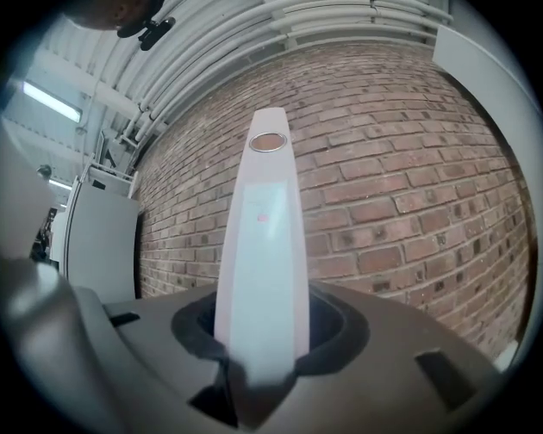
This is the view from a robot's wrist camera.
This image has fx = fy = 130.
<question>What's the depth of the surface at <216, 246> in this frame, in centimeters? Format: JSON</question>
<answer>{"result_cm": 42.8}</answer>
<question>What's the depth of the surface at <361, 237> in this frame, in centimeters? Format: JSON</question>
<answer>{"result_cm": 26.8}</answer>
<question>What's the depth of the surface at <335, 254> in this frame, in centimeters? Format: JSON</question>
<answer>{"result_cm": 28.4}</answer>
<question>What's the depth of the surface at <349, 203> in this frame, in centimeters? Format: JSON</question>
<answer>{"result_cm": 29.4}</answer>
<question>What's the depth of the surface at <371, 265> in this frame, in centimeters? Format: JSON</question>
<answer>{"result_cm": 24.5}</answer>
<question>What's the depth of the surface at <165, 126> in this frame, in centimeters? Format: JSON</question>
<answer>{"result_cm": 120.6}</answer>
